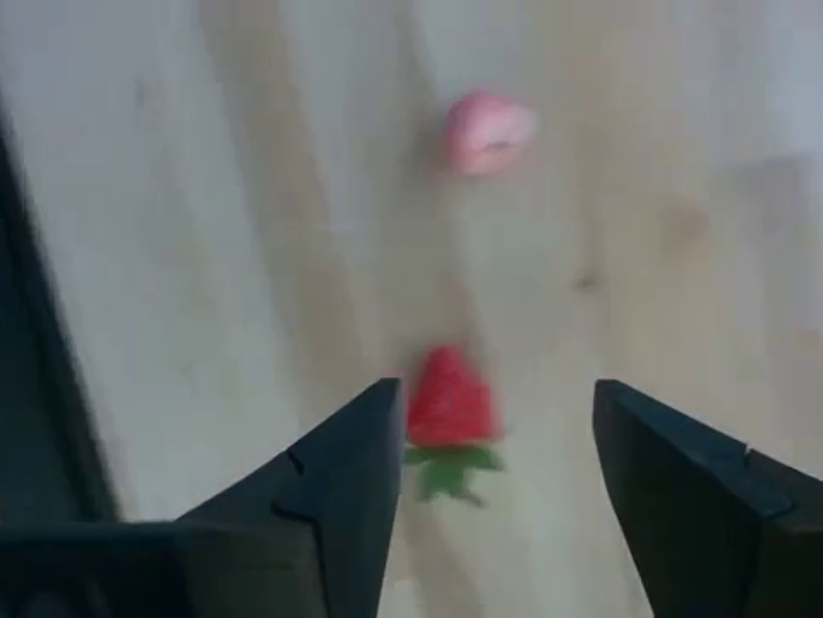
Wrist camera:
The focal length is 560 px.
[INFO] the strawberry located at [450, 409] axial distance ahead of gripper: 7.9 cm
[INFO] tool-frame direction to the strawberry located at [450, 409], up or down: down
